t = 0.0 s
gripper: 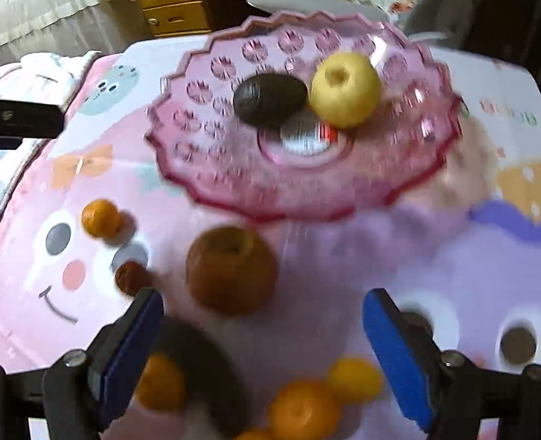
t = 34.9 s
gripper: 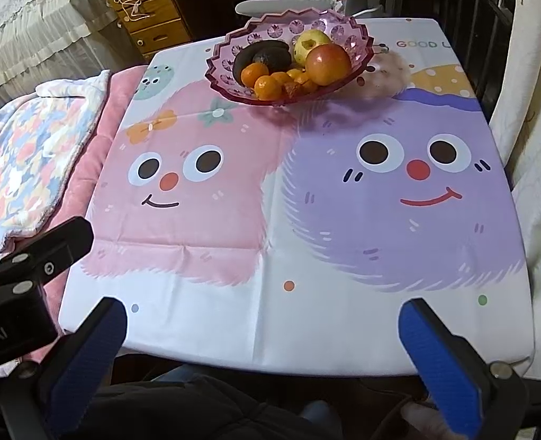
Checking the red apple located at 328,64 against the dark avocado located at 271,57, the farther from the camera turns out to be the dark avocado.
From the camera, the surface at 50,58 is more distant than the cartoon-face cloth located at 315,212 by 37in.
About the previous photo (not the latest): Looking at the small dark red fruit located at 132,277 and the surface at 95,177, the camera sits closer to the small dark red fruit located at 132,277.
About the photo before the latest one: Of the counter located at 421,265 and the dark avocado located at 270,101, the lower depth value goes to the counter.
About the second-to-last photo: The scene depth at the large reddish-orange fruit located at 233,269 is 8in.
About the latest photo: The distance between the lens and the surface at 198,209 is 17in.
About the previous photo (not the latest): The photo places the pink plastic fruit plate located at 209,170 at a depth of 10in.
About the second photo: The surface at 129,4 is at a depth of 47in.
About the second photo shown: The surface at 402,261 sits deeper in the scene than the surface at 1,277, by 10in.
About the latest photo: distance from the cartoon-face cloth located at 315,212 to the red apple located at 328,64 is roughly 8in
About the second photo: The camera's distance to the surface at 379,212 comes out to 15in.
